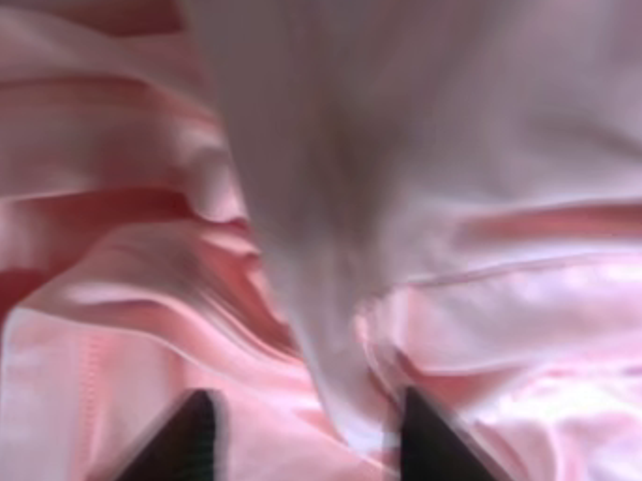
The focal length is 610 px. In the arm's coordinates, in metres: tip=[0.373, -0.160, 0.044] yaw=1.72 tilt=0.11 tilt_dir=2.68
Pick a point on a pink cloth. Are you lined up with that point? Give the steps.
Pink cloth: pixel (526, 68)
Going straight down, the gripper lands at: (279, 324)
Error right in the picture ≈ 0.042 m
Error up in the picture ≈ 0.050 m
Picture right, in the arm's axes = (cos(yaw), sin(yaw)) = (cos(1.72), sin(1.72)) = (-0.149, 0.989)
Picture up, in the arm's axes = (-sin(yaw), cos(yaw)) = (-0.989, -0.149)
Move = error right × picture right + error up × picture up = 0.042 × (-0.149, 0.989) + 0.050 × (-0.989, -0.149) = (-0.056, 0.034) m
New position = tip + move = (0.373, -0.160) + (-0.056, 0.034) = (0.317, -0.126) m
Length of the move = √((-0.056)² + 0.034²) = 0.066 m
Lined up (within 0.02 m)? 0.066 ≥ 0.02, so no
